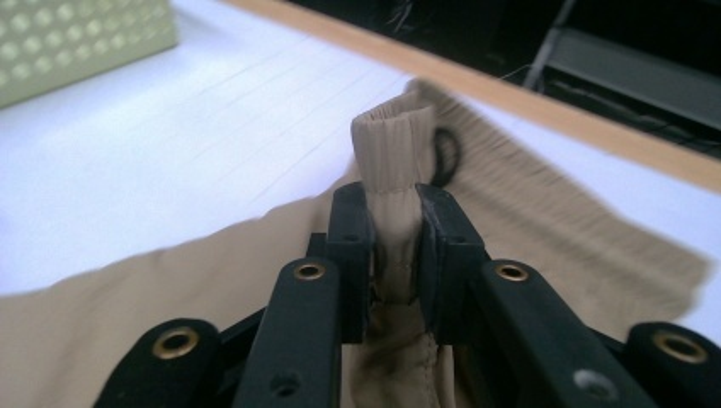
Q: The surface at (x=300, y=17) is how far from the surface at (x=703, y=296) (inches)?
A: approx. 19.3 in
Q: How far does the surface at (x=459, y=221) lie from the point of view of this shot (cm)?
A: approx. 8.7 cm
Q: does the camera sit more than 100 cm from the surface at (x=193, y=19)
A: nope
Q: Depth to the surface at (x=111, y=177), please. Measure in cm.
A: approx. 24.0 cm
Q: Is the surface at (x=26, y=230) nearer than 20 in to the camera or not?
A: yep
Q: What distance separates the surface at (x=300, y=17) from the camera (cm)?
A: approx. 48.3 cm
